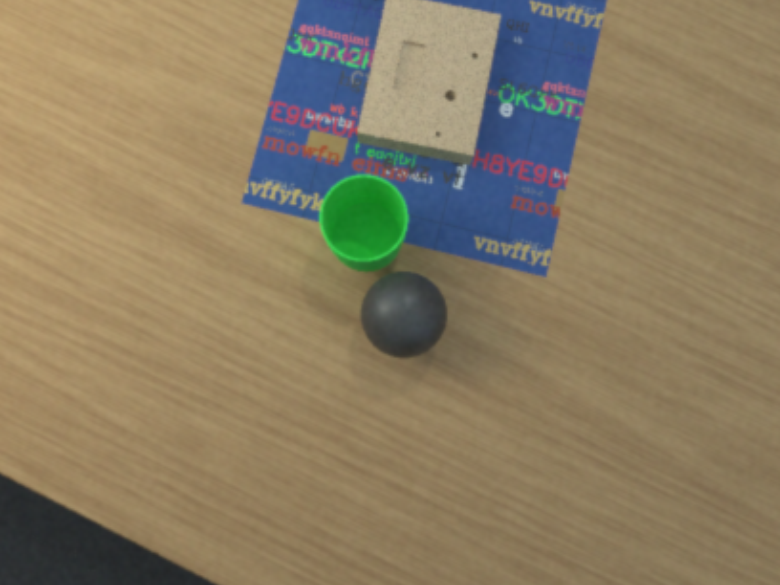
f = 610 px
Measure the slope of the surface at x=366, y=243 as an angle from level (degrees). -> about 0 degrees
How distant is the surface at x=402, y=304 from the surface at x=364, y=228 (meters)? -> about 0.100 m
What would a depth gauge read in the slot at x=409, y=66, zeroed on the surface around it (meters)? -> about 0.004 m
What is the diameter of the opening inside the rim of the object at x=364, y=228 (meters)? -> about 0.061 m
